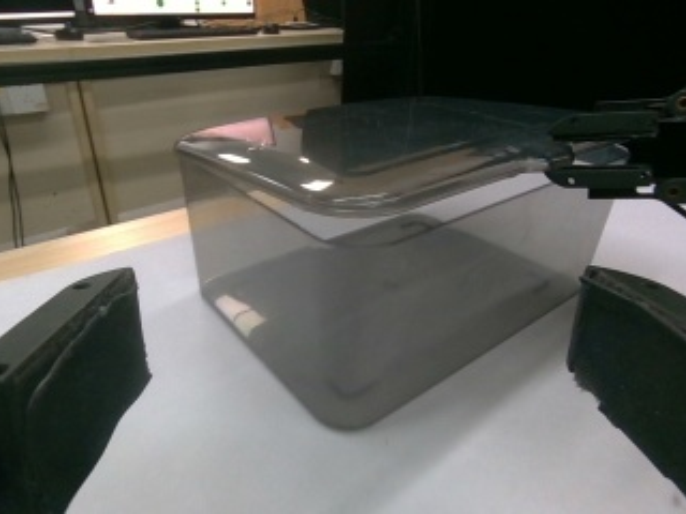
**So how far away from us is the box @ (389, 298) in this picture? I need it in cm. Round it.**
I'd say 18 cm.

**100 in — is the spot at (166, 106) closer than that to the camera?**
yes

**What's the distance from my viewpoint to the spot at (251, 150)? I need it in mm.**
Roughly 222 mm.

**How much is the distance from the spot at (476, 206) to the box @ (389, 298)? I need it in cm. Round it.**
Just about 6 cm.

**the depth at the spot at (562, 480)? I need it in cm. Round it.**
I'd say 20 cm.

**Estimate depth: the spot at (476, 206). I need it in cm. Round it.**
20 cm, roughly.

